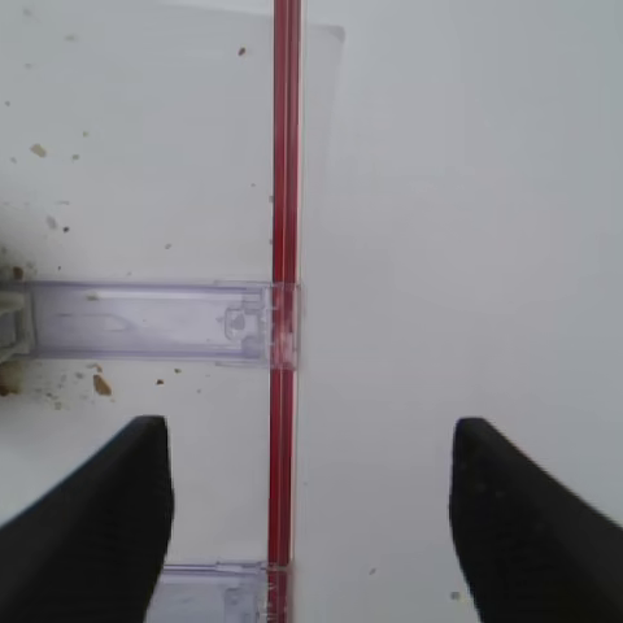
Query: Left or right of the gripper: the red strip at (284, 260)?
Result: left
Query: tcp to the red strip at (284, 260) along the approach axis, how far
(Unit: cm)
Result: 15.8
